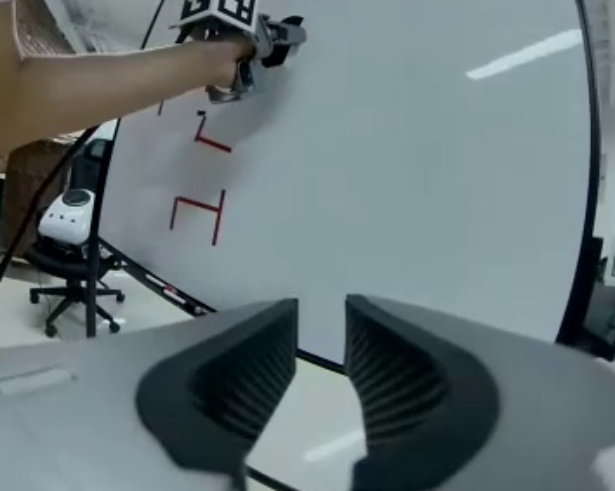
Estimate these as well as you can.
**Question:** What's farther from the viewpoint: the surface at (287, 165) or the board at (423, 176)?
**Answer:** The surface at (287, 165).

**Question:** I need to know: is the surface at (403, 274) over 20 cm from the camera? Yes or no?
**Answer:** Yes.

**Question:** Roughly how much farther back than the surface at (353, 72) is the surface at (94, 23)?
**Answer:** Around 190.3 cm.

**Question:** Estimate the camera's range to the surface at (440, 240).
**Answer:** Around 39.6 cm.

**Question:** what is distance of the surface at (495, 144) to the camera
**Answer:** Around 33.9 cm.

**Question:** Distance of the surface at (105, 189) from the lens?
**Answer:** Around 72.7 cm.

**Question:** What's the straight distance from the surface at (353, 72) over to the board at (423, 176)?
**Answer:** Around 23.3 cm.

